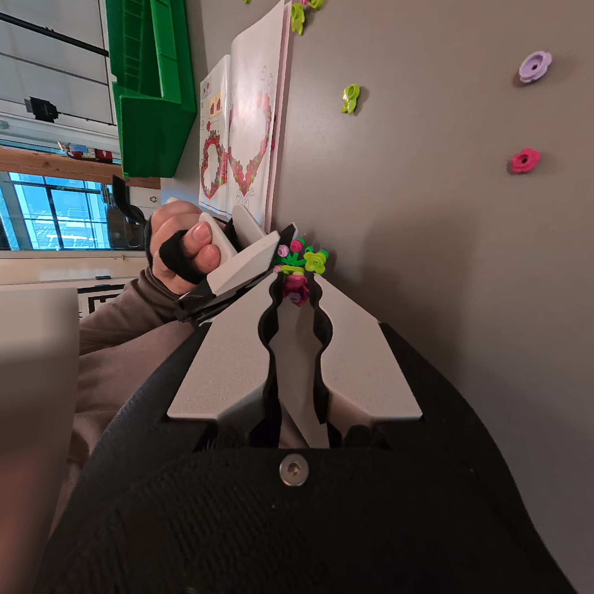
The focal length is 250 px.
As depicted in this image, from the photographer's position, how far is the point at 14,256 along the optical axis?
128.11 inches

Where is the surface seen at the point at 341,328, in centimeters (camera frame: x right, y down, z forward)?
(1.7, 1.2, 9.3)

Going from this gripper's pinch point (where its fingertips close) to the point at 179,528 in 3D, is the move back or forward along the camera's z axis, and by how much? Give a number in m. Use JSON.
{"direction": "back", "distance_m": 0.111}

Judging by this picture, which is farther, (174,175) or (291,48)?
(174,175)

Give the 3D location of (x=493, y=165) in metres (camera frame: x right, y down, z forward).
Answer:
(0.076, -0.051, 0.097)

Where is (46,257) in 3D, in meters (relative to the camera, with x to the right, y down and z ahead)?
(-3.423, -0.539, 3.406)

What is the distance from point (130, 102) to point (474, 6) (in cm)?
42.5

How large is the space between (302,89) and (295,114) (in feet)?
0.051

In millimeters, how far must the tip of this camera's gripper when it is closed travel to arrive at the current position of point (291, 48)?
178

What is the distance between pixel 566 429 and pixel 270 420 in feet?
0.697

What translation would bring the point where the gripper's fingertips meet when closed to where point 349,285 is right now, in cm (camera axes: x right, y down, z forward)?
(3.5, 0.6, 1.3)

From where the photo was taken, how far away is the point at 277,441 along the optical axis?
242 mm

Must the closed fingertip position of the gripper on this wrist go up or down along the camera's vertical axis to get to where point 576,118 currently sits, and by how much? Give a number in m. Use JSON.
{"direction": "up", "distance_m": 0.043}

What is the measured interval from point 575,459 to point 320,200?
6.99 inches

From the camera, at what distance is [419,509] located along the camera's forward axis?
0.045m

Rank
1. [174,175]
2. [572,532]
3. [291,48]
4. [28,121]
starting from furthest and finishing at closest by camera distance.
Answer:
[28,121] → [174,175] → [291,48] → [572,532]

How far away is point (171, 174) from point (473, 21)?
0.643 meters

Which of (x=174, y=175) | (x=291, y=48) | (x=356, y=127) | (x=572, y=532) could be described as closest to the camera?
(x=572, y=532)

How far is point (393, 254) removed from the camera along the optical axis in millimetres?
137

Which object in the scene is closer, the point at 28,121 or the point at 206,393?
the point at 206,393

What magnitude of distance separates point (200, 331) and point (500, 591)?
3.57 inches

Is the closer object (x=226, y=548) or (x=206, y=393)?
(x=226, y=548)

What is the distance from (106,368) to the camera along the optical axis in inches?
12.55

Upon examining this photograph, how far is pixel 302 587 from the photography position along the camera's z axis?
0.037m

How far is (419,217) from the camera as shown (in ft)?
0.402

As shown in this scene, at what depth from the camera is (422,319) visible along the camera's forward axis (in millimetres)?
127

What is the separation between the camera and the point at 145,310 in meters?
0.396
